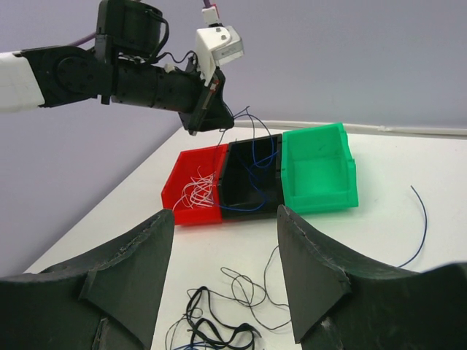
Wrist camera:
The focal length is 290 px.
Suppose the robot wants the green bin seen at <318, 171> dead centre in its view. Should it rotate the camera left or right?
A) left
B) right
Answer: B
Would shoving the green bin seen at <318, 171> rightward bring it closer to the middle of the picture?
A) yes
B) no
Answer: B
